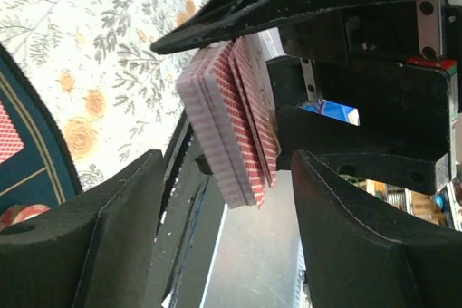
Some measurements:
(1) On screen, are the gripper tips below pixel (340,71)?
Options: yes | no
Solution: yes
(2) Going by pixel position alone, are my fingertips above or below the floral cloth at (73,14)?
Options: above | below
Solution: below
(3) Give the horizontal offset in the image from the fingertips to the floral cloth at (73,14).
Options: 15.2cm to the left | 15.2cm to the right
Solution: 15.2cm to the left
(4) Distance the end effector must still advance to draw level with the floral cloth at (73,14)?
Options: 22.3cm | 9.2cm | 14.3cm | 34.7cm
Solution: 22.3cm
